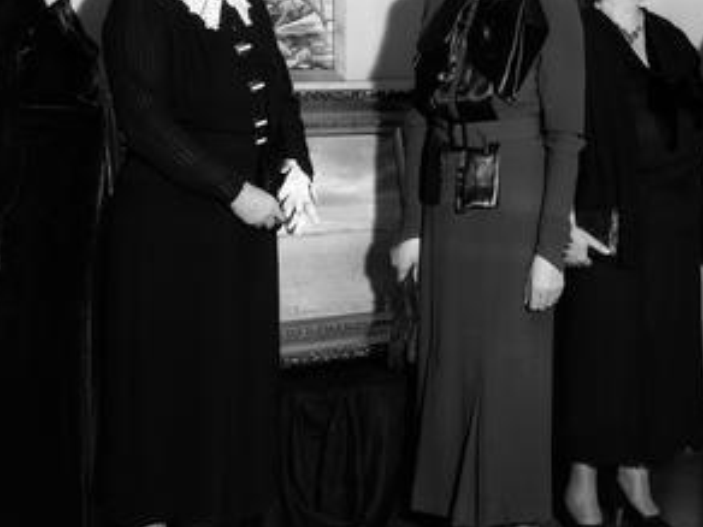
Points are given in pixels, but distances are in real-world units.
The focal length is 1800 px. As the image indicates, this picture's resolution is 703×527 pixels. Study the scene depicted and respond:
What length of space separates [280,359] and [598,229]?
0.96 meters

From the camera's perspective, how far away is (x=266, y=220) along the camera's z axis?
4558mm

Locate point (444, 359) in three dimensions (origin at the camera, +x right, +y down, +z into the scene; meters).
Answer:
(0.24, 0.25, 4.74)

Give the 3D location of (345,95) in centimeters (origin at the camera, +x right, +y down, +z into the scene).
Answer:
(-2, -52, 557)

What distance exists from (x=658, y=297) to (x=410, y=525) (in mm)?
1015

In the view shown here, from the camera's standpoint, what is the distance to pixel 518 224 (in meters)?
4.69

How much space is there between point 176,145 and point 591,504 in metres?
1.82

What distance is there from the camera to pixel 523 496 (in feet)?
15.6

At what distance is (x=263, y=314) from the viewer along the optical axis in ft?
15.3

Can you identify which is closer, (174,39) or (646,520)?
(174,39)

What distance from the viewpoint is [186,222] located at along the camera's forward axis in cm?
454

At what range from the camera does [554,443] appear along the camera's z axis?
5.39m

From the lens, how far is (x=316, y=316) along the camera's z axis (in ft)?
18.0

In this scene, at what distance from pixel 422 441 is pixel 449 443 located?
0.27 ft

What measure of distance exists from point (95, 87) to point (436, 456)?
145 cm

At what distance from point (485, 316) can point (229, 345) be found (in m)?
0.66

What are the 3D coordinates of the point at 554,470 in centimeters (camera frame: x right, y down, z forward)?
(64, 65, 569)

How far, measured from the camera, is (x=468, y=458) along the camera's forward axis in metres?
4.75

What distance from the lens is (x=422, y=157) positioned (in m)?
4.82
